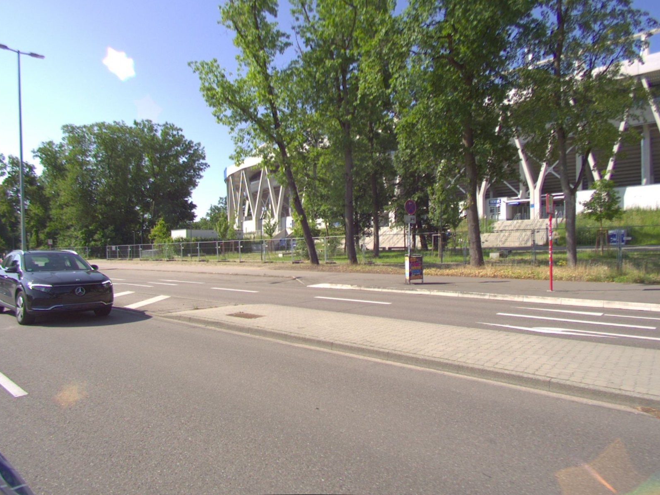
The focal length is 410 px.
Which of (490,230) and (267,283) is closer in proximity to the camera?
(267,283)

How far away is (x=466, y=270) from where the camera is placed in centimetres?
2011

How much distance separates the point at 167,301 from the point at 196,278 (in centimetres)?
1274

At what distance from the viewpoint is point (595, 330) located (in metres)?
8.05

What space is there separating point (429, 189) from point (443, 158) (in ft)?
59.7

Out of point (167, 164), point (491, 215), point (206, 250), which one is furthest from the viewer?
point (167, 164)

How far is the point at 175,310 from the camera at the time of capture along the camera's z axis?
10.8 metres

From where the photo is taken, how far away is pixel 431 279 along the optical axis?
1839cm

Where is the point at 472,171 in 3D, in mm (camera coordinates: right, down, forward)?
(6905, -3584, 20339)

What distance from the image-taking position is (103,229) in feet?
223

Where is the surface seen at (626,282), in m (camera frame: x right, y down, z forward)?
(10.66, 1.24, 15.32)

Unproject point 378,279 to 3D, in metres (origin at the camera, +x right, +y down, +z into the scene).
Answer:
(2.30, 1.47, 19.72)

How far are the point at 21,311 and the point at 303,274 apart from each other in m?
15.6

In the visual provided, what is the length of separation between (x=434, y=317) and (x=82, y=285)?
8.84 m

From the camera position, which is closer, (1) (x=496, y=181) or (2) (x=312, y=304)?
(2) (x=312, y=304)

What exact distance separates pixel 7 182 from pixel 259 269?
75.2m

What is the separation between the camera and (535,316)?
972cm

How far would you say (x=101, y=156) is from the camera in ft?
221

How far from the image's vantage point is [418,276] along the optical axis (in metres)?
16.5

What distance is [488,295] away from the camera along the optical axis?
43.9ft

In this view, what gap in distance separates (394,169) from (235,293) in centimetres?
3403

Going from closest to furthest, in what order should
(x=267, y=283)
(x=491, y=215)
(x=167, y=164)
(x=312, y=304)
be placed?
1. (x=312, y=304)
2. (x=267, y=283)
3. (x=491, y=215)
4. (x=167, y=164)

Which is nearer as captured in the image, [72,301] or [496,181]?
[72,301]
